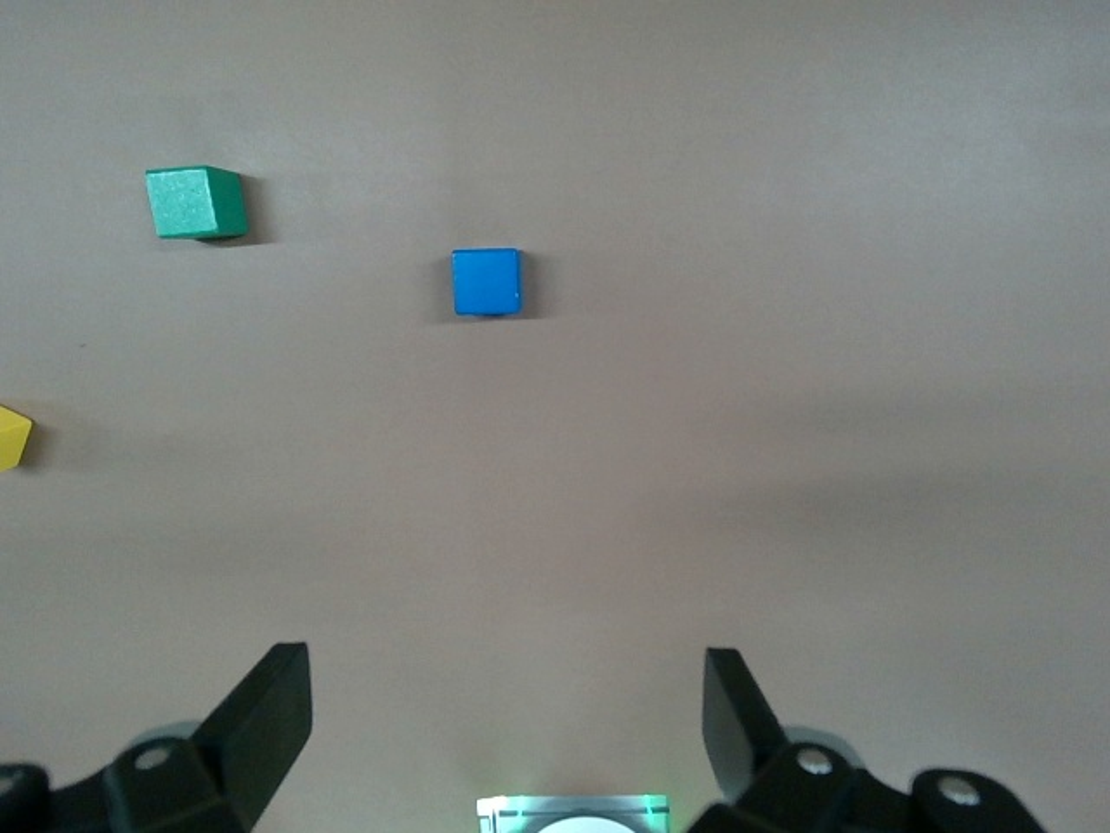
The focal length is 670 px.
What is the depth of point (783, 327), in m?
0.56
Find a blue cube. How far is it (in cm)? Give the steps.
Position in the image: (488, 273)
Edges: (453, 282), (519, 282)
Span in pixels = 519 - 453 = 66 px
Actual span ≈ 5.0 cm
Distance from the camera = focal length · actual span / span in pixels = 670 · 5.0 / 66 = 50.8 cm
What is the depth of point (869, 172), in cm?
53.1
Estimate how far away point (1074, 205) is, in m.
0.53
